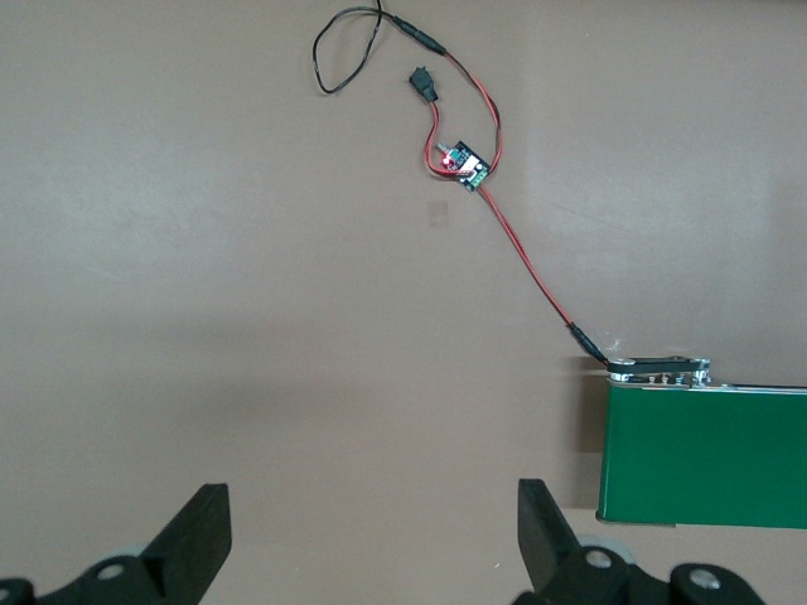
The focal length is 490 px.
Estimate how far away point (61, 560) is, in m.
0.610
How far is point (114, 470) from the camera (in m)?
0.598
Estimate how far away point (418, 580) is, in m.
0.609
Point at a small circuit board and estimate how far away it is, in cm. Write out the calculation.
Location: (460, 158)
Edge pixels: (440, 144), (482, 180)
Size in pixels = √((482 − 440)² + (180 − 144)²) = 55 px
Physical size ≈ 6.3 cm
Depth = focal length × physical size / size in pixels = 490 × 6.3 / 55 = 56.1 cm
